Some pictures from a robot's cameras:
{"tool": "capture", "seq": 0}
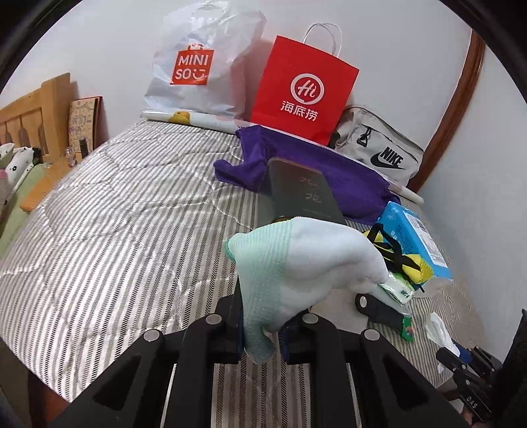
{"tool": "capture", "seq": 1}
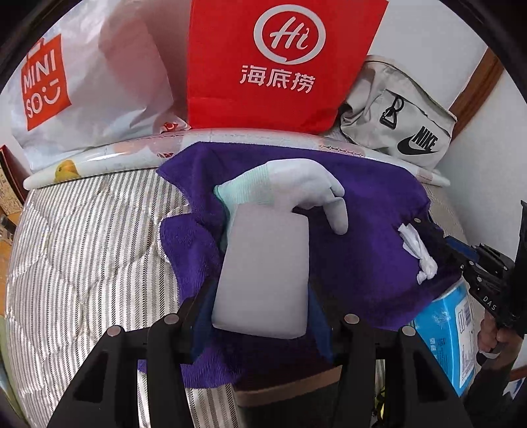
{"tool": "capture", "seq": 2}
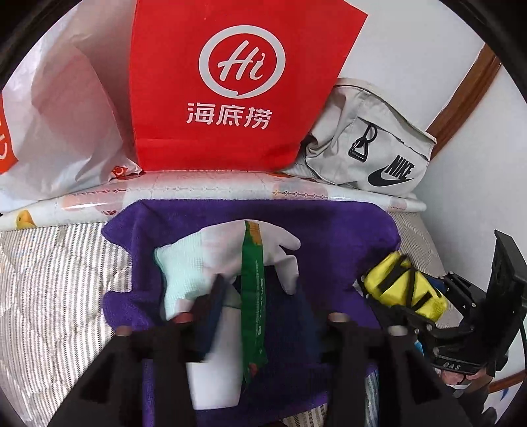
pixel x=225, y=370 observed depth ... 106 mm.
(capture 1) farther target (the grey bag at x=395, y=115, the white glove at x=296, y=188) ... The grey bag.
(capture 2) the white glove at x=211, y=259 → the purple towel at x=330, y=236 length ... 174 mm.
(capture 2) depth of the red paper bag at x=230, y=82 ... 163 mm.
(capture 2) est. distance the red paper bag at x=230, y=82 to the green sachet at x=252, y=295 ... 195 mm.
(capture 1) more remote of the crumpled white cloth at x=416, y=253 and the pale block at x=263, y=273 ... The crumpled white cloth.
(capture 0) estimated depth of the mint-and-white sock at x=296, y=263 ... 79 mm.
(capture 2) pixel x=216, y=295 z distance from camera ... 105 mm.
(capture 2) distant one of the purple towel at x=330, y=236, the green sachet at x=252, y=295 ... The purple towel.
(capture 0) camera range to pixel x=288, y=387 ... 121 mm.
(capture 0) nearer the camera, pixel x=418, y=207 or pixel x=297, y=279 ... Pixel x=297, y=279.
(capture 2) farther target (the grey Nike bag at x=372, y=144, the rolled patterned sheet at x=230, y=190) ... The grey Nike bag.
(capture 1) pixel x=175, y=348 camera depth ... 61 mm.
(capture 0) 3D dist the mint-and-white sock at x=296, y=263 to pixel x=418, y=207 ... 720 mm.
